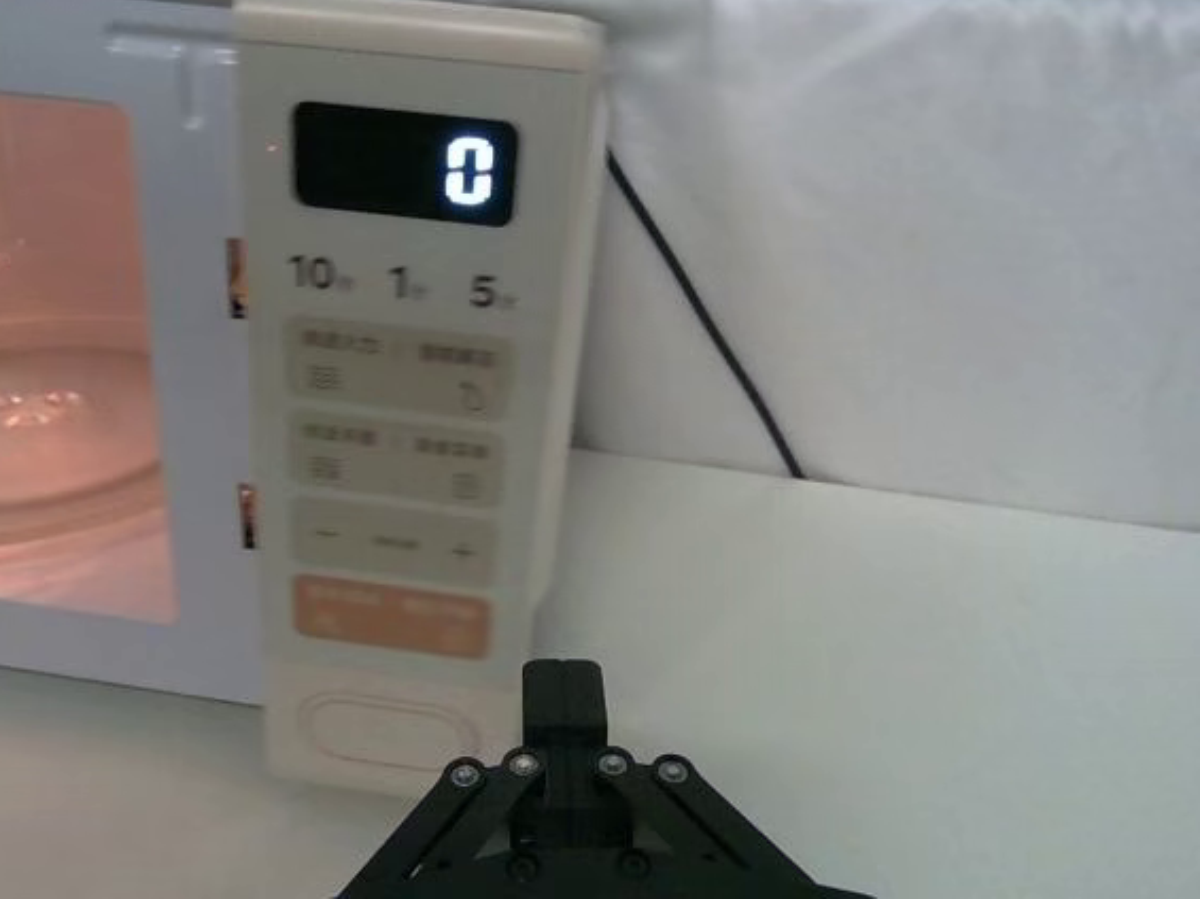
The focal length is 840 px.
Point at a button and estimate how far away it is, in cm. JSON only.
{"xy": [343, 536], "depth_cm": 23.4}
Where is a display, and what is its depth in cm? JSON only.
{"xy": [362, 160], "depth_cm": 19.1}
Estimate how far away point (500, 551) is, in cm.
23.1
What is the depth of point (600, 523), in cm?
46.6
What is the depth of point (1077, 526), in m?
0.507
